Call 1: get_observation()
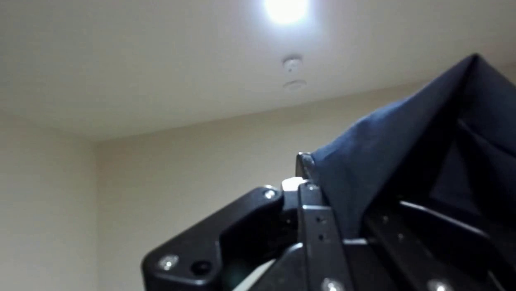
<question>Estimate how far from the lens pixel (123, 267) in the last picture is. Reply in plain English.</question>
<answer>The estimated depth of pixel (123, 267) in the last picture from the camera is 8.4 ft.</answer>
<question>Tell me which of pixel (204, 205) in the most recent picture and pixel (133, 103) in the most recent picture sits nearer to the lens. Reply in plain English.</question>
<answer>Between pixel (204, 205) in the most recent picture and pixel (133, 103) in the most recent picture, the one that comes first in depth is pixel (133, 103) in the most recent picture.</answer>
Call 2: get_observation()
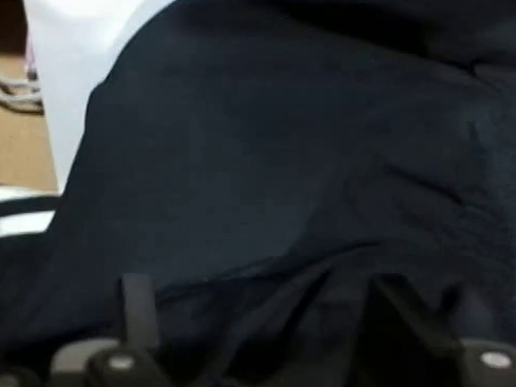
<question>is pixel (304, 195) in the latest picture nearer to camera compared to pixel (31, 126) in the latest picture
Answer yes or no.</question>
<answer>Yes.</answer>
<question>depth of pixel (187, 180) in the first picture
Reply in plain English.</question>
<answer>The camera sees pixel (187, 180) in the first picture at a depth of 8.8 ft.</answer>
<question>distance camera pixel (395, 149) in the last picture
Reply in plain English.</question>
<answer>Relative to the camera, pixel (395, 149) in the last picture sits at a depth of 0.6 ft.</answer>
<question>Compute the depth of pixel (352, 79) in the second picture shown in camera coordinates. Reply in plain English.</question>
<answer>The depth of pixel (352, 79) in the second picture shown is 0.6 ft.</answer>
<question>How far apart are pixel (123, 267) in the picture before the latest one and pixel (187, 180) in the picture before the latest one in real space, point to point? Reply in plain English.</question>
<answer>A string stretched from pixel (123, 267) in the picture before the latest one to pixel (187, 180) in the picture before the latest one would measure 2.9 ft.</answer>
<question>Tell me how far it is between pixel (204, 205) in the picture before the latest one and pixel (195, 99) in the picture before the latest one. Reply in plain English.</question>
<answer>Pixel (204, 205) in the picture before the latest one and pixel (195, 99) in the picture before the latest one sit about 3.0 ft from each other.</answer>
